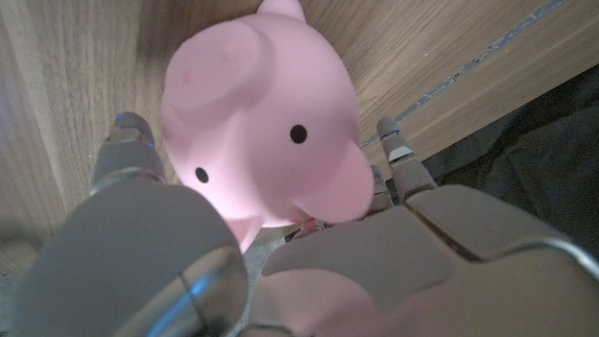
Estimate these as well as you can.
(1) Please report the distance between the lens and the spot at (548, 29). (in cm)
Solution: 24.2 cm
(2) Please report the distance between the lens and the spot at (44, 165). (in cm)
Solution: 20.4 cm
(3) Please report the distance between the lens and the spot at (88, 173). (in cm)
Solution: 23.0 cm
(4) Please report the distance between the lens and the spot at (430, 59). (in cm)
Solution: 23.0 cm
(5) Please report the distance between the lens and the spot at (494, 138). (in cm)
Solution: 44.4 cm
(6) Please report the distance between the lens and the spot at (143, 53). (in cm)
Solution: 14.5 cm
